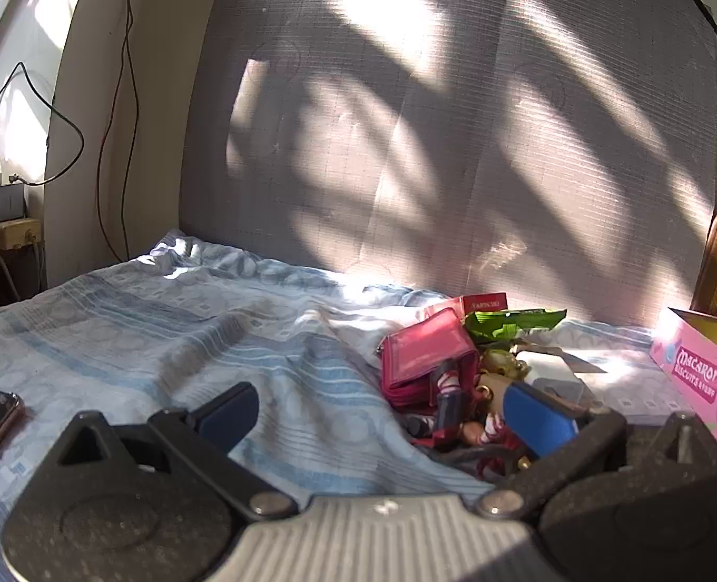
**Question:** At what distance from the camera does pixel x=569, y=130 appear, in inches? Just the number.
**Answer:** 16.4

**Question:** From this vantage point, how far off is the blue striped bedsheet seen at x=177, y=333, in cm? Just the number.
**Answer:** 31.7

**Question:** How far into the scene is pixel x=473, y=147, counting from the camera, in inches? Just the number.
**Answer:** 17.8

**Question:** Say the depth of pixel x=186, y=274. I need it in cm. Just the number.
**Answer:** 46.3

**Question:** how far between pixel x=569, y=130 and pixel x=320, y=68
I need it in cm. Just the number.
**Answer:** 33.3

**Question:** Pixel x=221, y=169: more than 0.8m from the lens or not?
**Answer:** no

